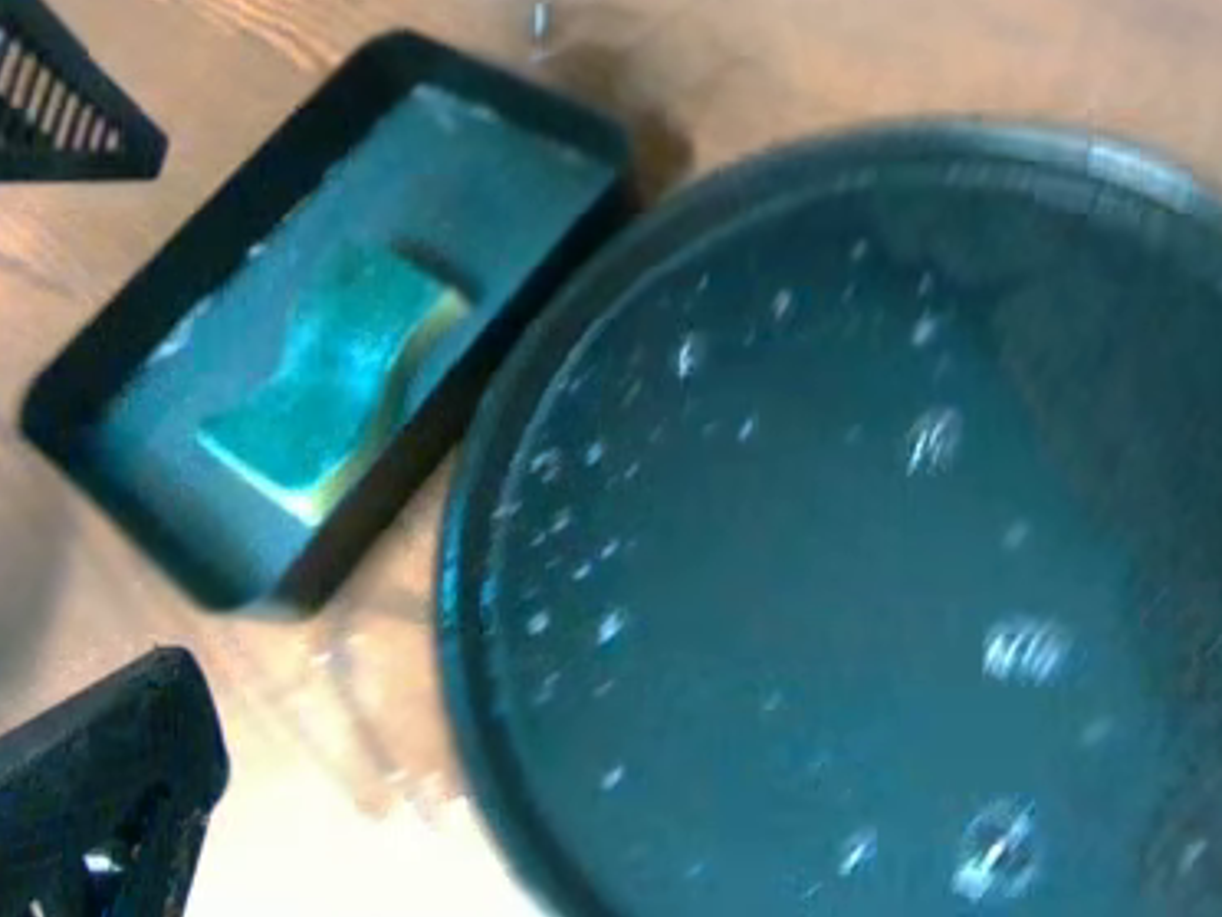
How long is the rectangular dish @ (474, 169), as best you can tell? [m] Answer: 0.278
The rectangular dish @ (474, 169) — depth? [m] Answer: 0.545
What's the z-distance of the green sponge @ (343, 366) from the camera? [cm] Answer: 47.0
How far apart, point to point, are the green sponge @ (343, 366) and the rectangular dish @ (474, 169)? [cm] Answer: 13.0
